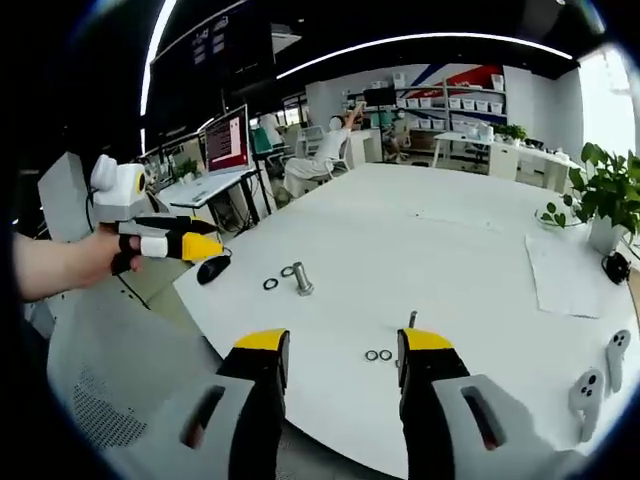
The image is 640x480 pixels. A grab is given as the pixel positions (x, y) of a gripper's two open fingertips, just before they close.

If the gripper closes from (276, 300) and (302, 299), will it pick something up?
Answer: No

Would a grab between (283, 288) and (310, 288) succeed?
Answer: No

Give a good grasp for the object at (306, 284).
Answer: [[288, 277], [314, 278]]

